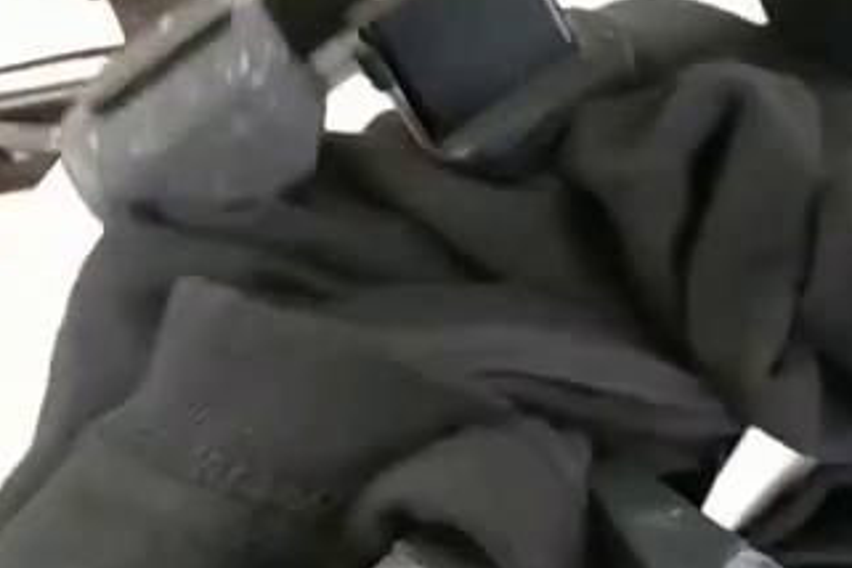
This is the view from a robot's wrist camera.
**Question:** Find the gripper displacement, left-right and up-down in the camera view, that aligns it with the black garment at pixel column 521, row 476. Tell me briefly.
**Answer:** The offset is 0.4 centimetres to the left and 1.3 centimetres up.

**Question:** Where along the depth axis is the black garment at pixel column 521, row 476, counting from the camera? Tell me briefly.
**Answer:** I'd say 8.4 centimetres.

